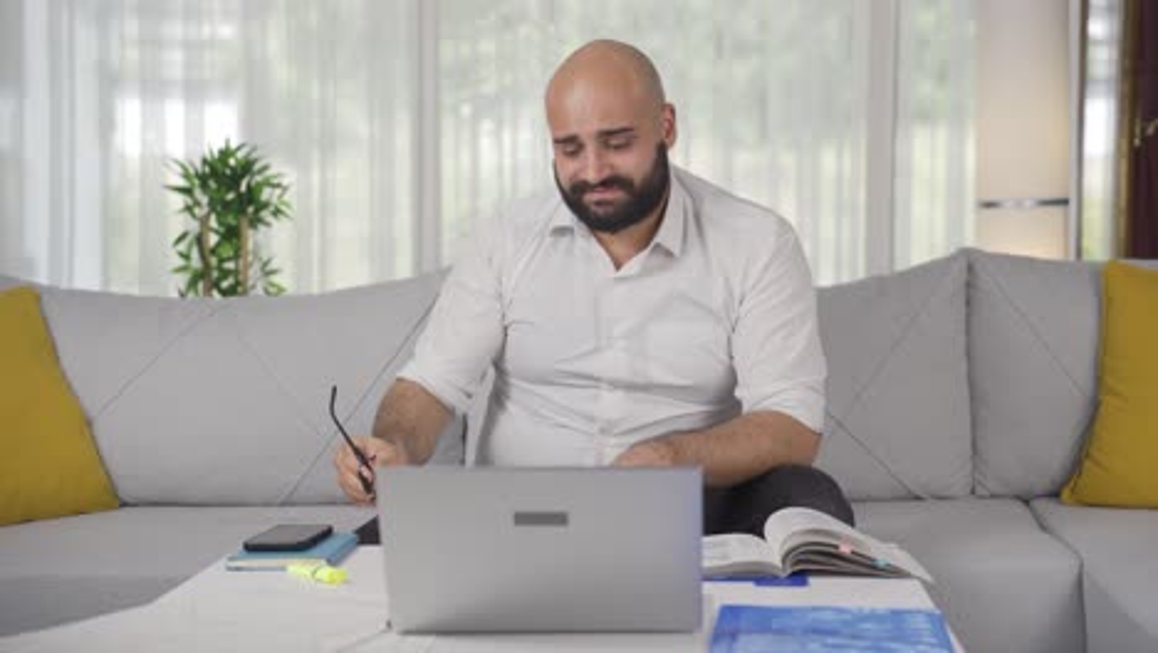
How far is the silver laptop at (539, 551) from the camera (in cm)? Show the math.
Opposite edges: (381, 549), (702, 549)
Physical size across the line of sight: about 27.5 cm
Size in the image = 702 - 381 = 321 px
Focal length: about 1530 px
Depth = focal length * physical size / size in the image = 1530 * 27.5 / 321 = 131.1 cm
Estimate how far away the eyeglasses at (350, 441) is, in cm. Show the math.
Opposite edges: (329, 393), (373, 494)
Physical size across the line of sight: about 13.5 cm
Size in the image = sqrt((373 - 329)^2 + (494 - 393)^2) = 110 px
Depth = focal length * physical size / size in the image = 1530 * 13.5 / 110 = 187.8 cm
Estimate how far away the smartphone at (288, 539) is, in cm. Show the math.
Opposite edges: (248, 538), (328, 537)
Physical size across the line of sight: about 9.0 cm
Size in the image = sqrt((328 - 248)^2 + (538 - 537)^2) = 80 px
Depth = focal length * physical size / size in the image = 1530 * 9.0 / 80 = 172.1 cm
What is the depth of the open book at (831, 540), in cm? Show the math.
Opposite edges: (702, 567), (926, 570)
Physical size across the line of sight: about 23.0 cm
Size in the image = sqrt((926 - 702)^2 + (570 - 567)^2) = 224 px
Depth = focal length * physical size / size in the image = 1530 * 23.0 / 224 = 157.1 cm
